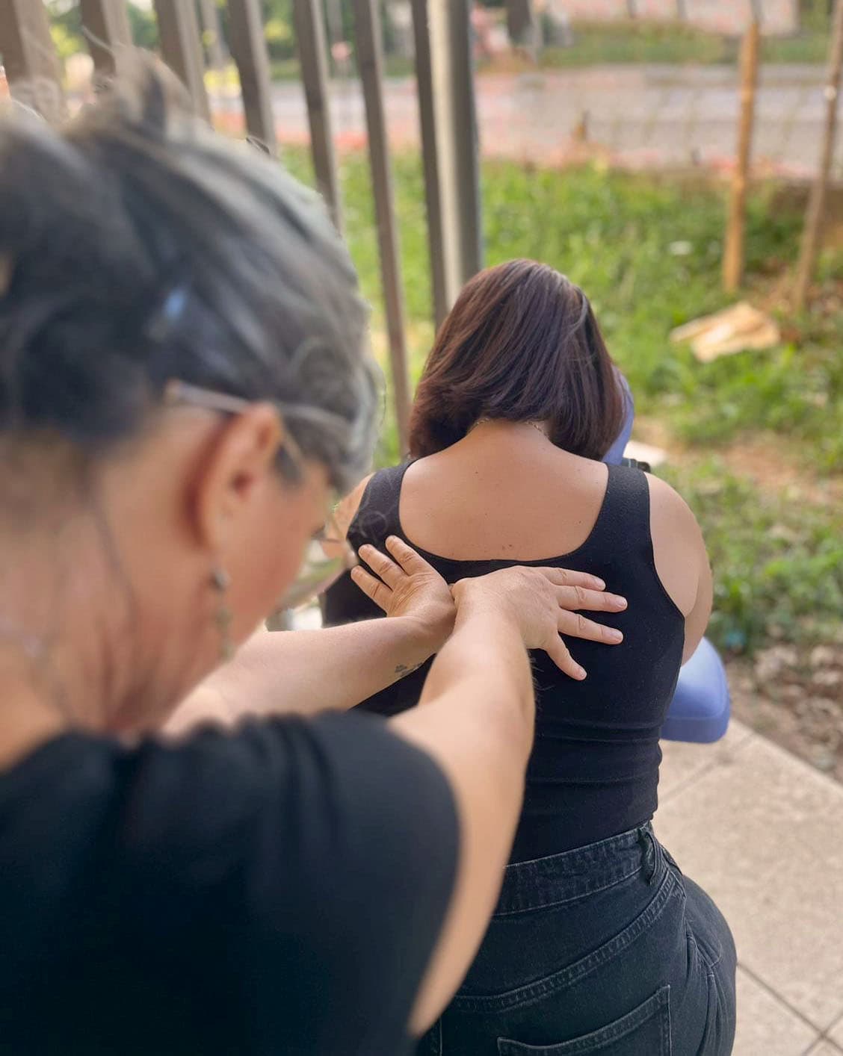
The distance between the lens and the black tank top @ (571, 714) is 1.89 m.
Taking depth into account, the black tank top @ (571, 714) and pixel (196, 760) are 0.75 m apart.
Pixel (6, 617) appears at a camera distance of 1.23 m.
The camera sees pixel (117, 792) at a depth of 1.23 m.
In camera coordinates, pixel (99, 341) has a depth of 1.20 m.
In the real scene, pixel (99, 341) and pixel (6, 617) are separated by 0.24 m, point to point.
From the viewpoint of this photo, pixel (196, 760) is 1.24 m away.
